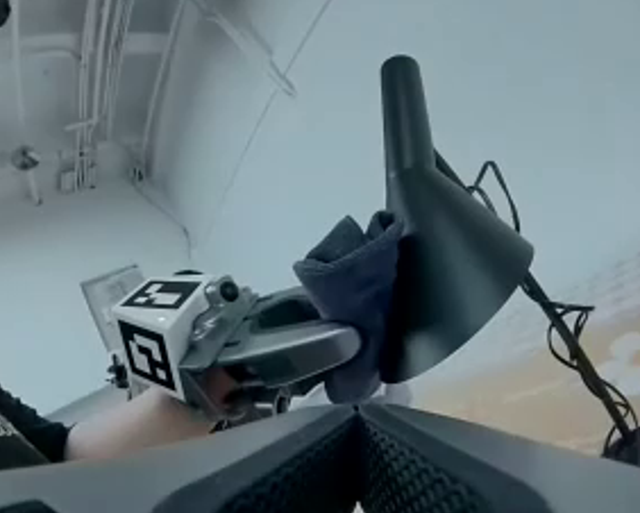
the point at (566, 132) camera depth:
30.8 inches
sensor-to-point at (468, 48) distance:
35.7 inches
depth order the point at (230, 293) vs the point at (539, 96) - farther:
The point at (539, 96)
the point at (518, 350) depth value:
29.9 inches
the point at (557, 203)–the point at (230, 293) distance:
38.6 inches
